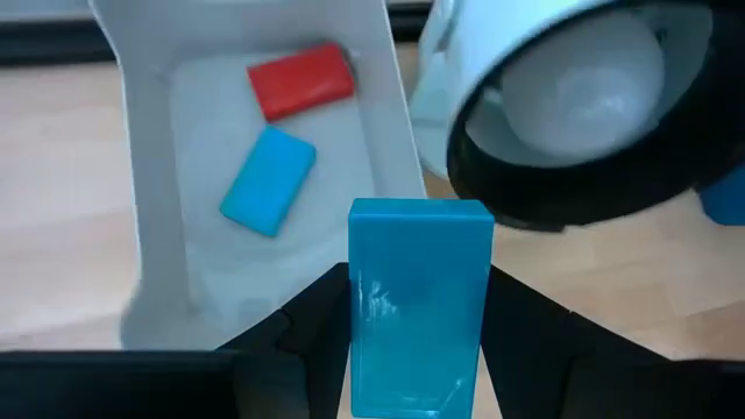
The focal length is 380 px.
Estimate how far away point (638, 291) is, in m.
0.28
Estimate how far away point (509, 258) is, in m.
0.27
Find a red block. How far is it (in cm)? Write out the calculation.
Location: (304, 80)
Edges: (257, 95), (347, 66)
Size in pixels = sqrt((347 - 257)**2 + (95 - 66)**2) = 95 px
Real size ~ 6.1 cm
Depth = focal length * real size / size in pixels = 380 * 6.1 / 95 = 24.4 cm
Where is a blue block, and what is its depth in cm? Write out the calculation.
Location: (420, 239)
Edges: (353, 309), (483, 309)
Size in pixels = 483 - 353 = 130 px
Real size ~ 3.1 cm
Depth = focal length * real size / size in pixels = 380 * 3.1 / 130 = 9.1 cm
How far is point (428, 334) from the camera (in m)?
0.09
